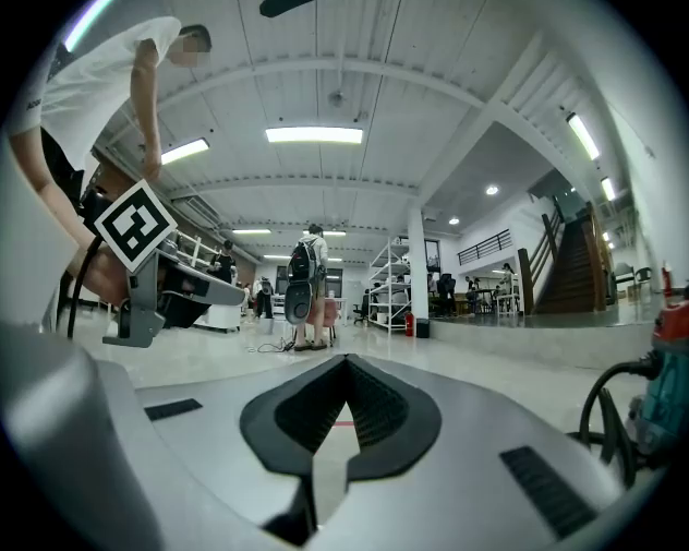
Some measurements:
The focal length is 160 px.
**Question:** How far is the spot at (x=362, y=163) from the spot at (x=252, y=180)?
A: 823 cm
B: 423 cm
C: 217 cm
**Answer:** C: 217 cm

**Question:** Please tell me whether the spot at (x=337, y=195) or the spot at (x=359, y=214) is farther from the camera.
A: the spot at (x=337, y=195)
B: the spot at (x=359, y=214)
**Answer:** B: the spot at (x=359, y=214)

**Question:** Estimate how far from the lens the spot at (x=266, y=145) is.
A: 211 cm
B: 367 cm
**Answer:** A: 211 cm

**Question:** How far away from the viewer does the spot at (x=213, y=332) sit?
A: 198 cm
B: 923 cm
C: 92 cm
D: 427 cm
**Answer:** A: 198 cm

**Question:** how far apart the spot at (x=359, y=214) and the spot at (x=337, y=195)
A: 49 cm
B: 25 cm
C: 13 cm
D: 97 cm
**Answer:** D: 97 cm

**Question:** how far away is the spot at (x=327, y=157) from the camera in this shot
A: 60 cm
B: 121 cm
C: 244 cm
D: 490 cm
**Answer:** C: 244 cm

